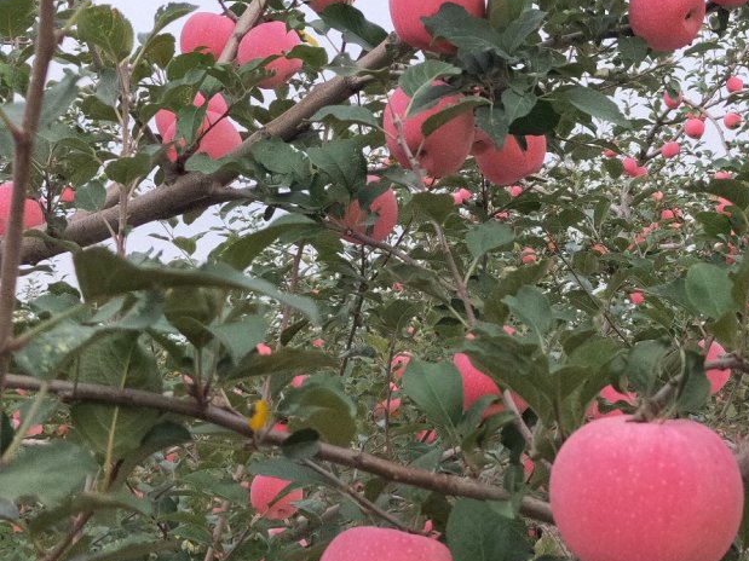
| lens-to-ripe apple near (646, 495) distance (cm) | 68.2 |
